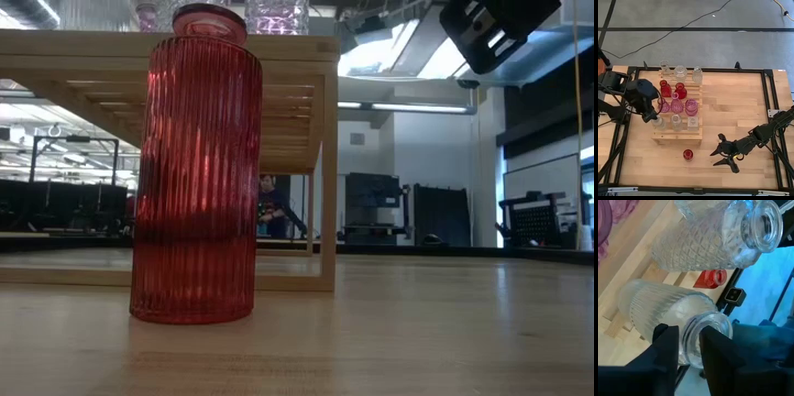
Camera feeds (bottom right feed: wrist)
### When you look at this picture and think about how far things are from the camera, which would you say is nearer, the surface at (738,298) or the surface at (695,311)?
The surface at (695,311)

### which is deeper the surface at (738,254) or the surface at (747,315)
The surface at (747,315)

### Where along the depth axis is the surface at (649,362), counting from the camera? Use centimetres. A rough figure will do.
6 centimetres

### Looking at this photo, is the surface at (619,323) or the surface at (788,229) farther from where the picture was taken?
The surface at (788,229)

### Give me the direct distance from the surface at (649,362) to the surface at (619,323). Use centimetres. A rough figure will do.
16 centimetres

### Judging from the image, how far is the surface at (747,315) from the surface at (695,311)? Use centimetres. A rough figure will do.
198 centimetres

